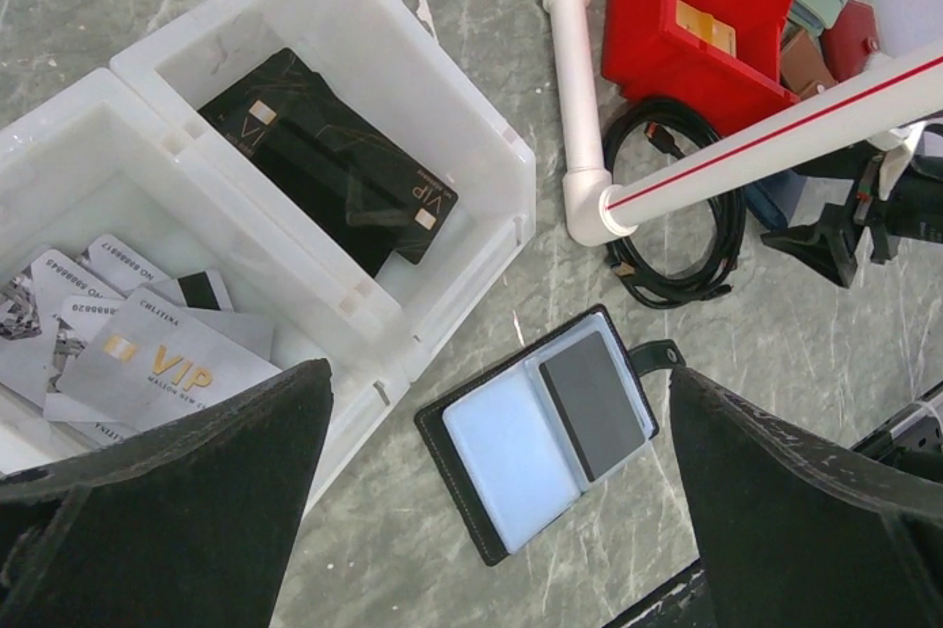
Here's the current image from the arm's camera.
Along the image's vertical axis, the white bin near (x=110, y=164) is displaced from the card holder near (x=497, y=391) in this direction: up.
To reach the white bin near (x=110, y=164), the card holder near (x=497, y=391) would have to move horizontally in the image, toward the left.
